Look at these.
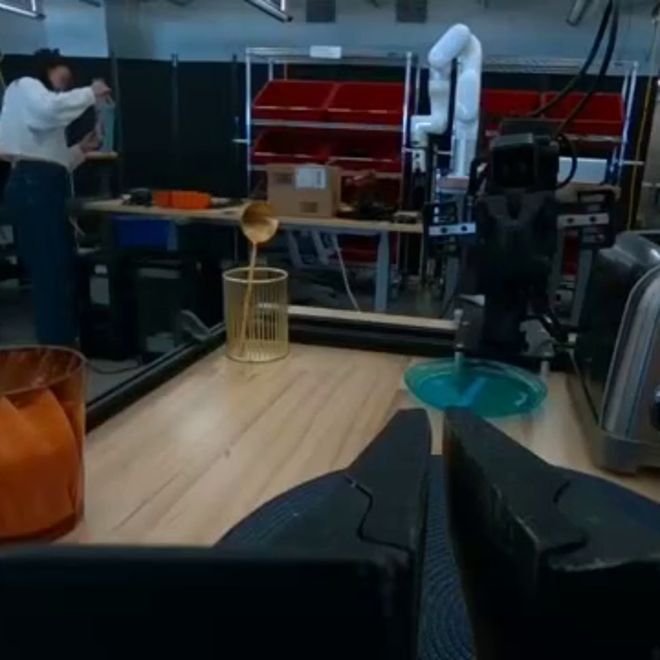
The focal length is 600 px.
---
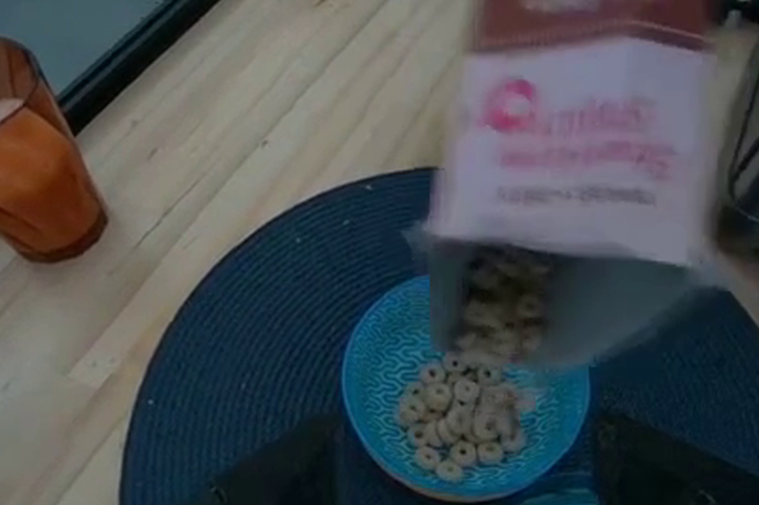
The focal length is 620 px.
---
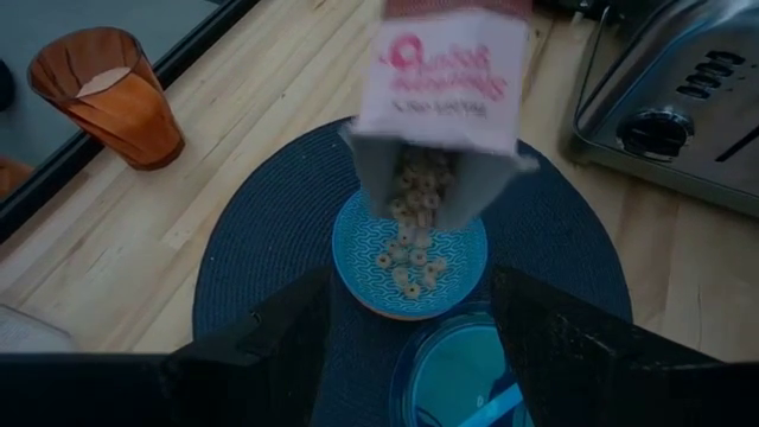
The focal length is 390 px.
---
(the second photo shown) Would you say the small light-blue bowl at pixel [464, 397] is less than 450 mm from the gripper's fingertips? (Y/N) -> Y
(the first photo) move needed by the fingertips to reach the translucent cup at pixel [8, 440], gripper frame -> That's 239 mm left, 124 mm down and 212 mm forward.
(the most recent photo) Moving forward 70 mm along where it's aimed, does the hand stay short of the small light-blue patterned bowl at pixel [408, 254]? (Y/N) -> Y
